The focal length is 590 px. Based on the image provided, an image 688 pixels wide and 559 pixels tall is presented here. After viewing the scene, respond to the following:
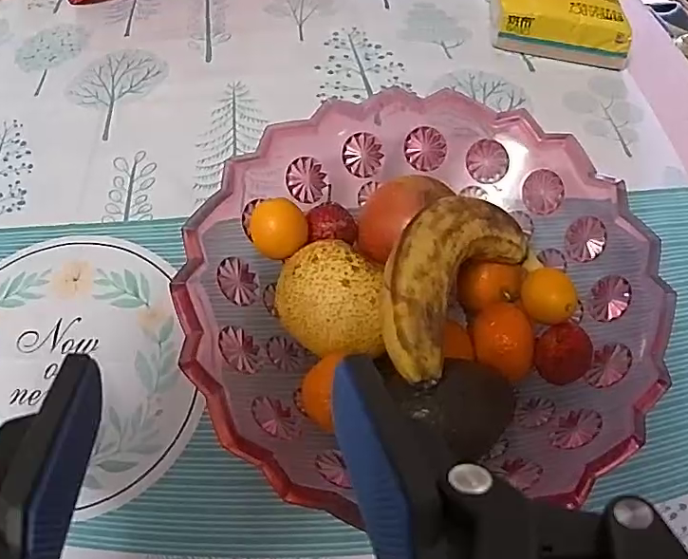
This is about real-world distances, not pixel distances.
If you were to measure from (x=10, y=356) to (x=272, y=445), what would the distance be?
0.204m

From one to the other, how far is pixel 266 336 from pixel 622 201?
9.15 inches

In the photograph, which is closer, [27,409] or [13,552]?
[13,552]

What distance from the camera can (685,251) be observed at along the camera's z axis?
1.302 ft

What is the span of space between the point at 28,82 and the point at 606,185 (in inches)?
20.38

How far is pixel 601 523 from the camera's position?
0.265 feet

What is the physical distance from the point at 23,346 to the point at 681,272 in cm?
47.3

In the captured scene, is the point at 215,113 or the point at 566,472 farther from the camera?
the point at 215,113

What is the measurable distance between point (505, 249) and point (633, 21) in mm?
433

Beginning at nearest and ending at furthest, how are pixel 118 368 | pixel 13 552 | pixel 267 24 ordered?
pixel 13 552 → pixel 118 368 → pixel 267 24

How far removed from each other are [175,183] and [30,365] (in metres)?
0.174

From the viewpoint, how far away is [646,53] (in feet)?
1.719

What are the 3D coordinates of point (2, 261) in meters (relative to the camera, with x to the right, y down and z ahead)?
(-0.250, -0.009, 0.376)

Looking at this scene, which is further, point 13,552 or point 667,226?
point 667,226

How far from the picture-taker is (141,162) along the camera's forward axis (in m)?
0.430

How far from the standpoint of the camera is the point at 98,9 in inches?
21.80

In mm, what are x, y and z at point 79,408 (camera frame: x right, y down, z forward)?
(-47, 25, 96)

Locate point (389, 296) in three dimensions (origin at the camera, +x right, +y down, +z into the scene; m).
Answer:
(0.021, 0.008, 0.260)

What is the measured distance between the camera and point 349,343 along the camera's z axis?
298mm

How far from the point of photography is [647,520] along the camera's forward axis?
7.7cm

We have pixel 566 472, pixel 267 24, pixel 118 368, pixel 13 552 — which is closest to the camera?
pixel 13 552

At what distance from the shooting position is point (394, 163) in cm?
38.4

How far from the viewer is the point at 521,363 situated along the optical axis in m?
0.306
